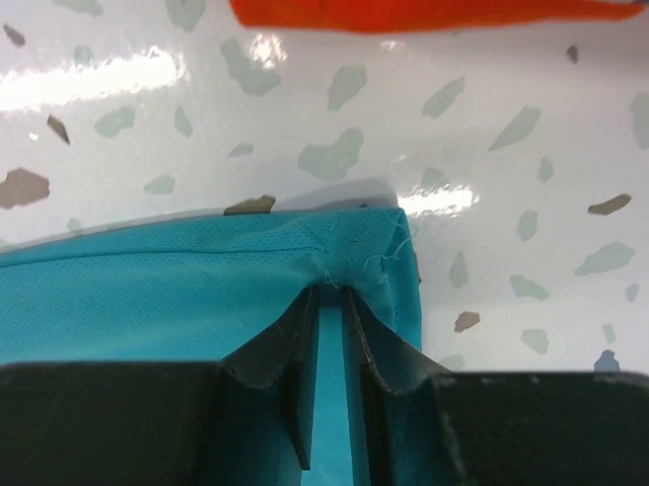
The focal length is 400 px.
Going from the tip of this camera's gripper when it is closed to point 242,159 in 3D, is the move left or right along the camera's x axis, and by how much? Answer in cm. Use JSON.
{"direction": "left", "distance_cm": 2.8}

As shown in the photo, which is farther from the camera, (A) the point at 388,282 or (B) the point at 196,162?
(A) the point at 388,282

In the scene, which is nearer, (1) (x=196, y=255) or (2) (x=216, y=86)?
(2) (x=216, y=86)

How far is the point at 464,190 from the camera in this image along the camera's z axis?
0.135 meters

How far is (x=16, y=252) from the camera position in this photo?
0.143 metres

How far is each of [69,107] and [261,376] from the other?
0.108 meters

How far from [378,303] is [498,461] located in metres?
0.125

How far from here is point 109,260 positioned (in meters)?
0.146

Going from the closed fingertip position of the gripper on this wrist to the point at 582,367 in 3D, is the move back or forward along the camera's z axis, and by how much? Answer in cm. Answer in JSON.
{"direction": "forward", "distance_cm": 1.9}

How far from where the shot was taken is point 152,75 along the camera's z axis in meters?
0.118

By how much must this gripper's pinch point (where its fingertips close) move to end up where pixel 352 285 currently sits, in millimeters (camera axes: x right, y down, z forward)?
(9, -4, 2)

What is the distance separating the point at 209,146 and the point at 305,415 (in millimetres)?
86

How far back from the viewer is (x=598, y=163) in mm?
131

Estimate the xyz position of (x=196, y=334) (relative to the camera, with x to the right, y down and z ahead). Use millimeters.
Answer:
(-56, 35, 163)

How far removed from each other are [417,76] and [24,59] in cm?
11.6

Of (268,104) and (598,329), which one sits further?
(598,329)

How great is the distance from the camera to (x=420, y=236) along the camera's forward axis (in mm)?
142

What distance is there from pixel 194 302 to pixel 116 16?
0.319ft

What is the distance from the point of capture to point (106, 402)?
0.103ft

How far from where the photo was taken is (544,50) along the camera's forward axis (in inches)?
4.59

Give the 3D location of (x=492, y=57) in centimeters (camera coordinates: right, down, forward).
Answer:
(4.7, -5.7, 11.7)

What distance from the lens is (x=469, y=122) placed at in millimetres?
125

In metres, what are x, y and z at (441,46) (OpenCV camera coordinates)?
(0.032, -0.060, 0.116)

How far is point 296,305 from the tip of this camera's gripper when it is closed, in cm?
2.9

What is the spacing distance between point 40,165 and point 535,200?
166 millimetres
